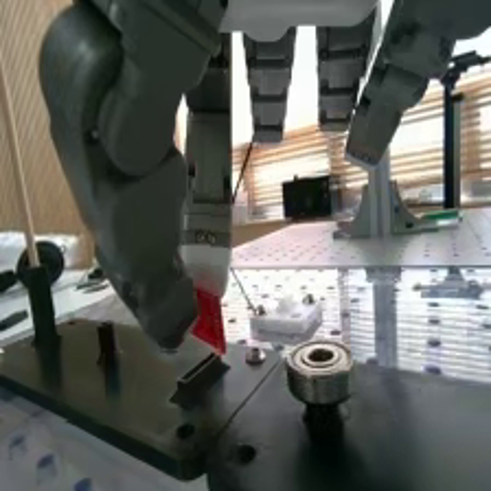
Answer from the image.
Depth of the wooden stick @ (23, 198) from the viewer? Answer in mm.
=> The camera is 203 mm from the wooden stick @ (23, 198).
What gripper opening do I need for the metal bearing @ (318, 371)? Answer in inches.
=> I'd estimate 0.8 in.
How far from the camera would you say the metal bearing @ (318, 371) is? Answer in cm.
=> It's roughly 9.5 cm from the lens.
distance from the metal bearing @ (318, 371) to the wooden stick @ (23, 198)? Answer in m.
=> Somewhere around 0.214 m.
